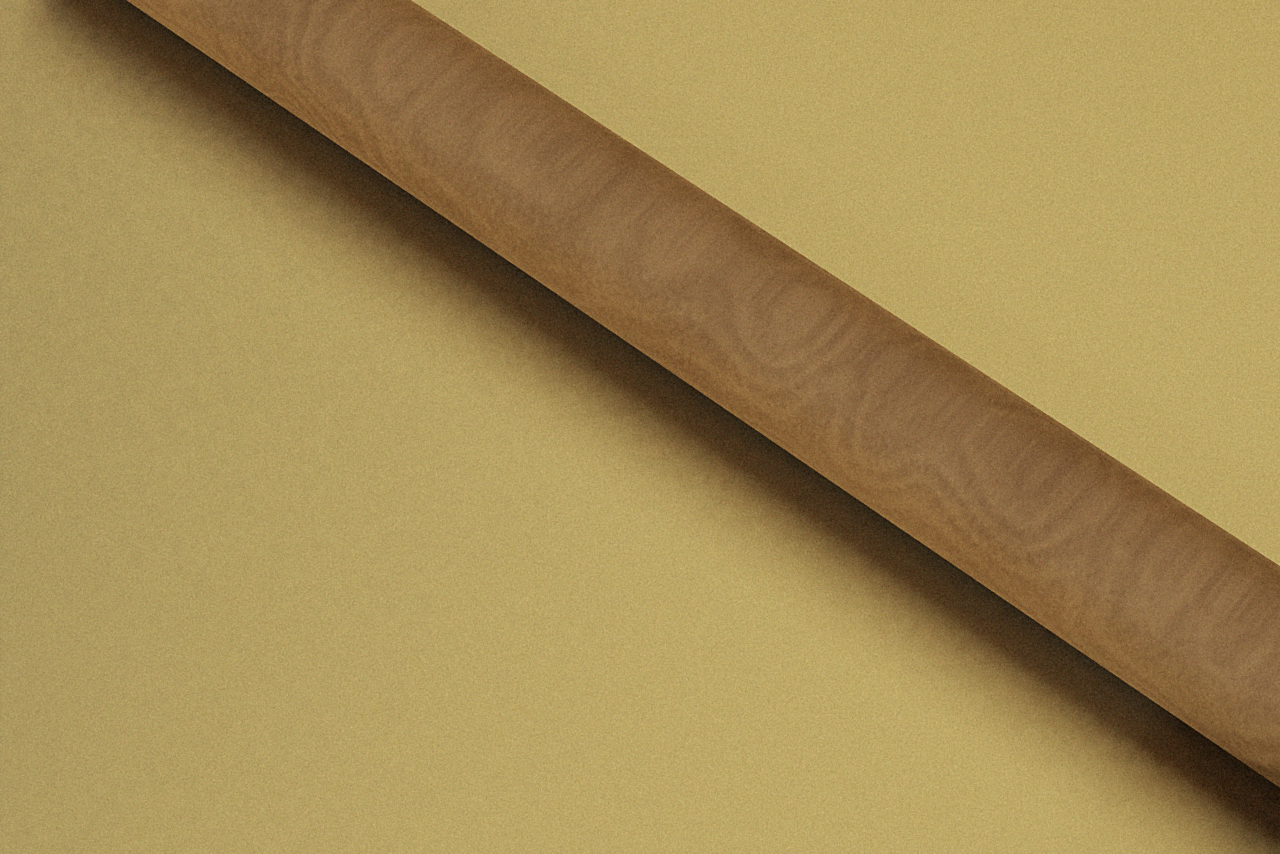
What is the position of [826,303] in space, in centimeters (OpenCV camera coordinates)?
(2.6, -1.8, 37.9)

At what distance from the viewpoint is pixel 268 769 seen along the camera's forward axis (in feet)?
1.213

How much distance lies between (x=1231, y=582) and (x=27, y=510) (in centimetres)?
17.2

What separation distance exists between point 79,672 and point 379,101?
9.6cm

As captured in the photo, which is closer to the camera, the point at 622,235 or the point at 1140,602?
the point at 1140,602

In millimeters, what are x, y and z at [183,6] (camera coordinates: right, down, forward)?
(-71, -66, 417)

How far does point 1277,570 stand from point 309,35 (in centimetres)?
16.4

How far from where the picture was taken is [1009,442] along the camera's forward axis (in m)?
0.367

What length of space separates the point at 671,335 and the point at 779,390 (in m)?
0.019

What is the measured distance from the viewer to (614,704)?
1.230ft

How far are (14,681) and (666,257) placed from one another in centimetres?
11.0

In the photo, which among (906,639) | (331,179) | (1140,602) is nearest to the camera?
(1140,602)

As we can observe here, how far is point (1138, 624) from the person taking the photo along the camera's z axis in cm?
35.8

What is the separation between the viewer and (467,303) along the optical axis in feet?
1.344

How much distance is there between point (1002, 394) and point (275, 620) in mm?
108

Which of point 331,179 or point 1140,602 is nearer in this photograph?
point 1140,602

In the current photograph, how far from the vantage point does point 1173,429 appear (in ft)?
1.306

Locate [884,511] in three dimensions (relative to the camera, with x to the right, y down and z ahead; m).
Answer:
(0.035, 0.012, 0.378)

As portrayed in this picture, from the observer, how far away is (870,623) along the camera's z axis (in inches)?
15.01

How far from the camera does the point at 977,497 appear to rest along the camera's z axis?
36.6 centimetres

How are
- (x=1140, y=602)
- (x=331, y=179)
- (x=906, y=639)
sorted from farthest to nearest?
(x=331, y=179), (x=906, y=639), (x=1140, y=602)

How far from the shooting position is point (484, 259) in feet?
1.358

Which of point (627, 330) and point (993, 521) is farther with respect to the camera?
point (627, 330)
